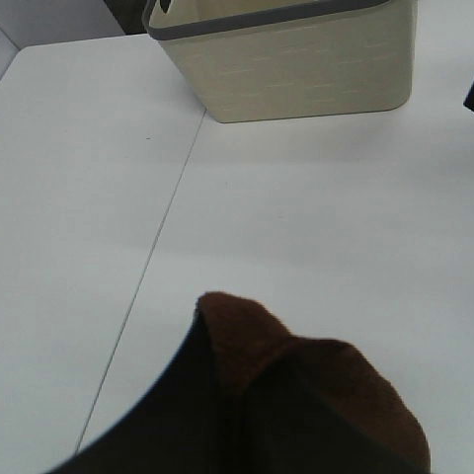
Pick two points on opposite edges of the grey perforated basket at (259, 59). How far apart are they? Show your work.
True size ≈ 32.1 cm
Opposite edges: (174, 61), (412, 61)
Size in the image = 412 − 174 = 238 px
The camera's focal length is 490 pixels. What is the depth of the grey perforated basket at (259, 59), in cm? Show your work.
Depth = focal length × true size ÷ size in the image = 490 × 32.1 ÷ 238 = 66.1 cm
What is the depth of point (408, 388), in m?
0.52
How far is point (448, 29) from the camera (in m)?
0.73
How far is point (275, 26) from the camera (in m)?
0.60
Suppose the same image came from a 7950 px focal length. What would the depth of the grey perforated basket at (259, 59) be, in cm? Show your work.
Depth = focal length × true size ÷ size in the image = 7950 × 32.1 ÷ 238 = 1072.2 cm
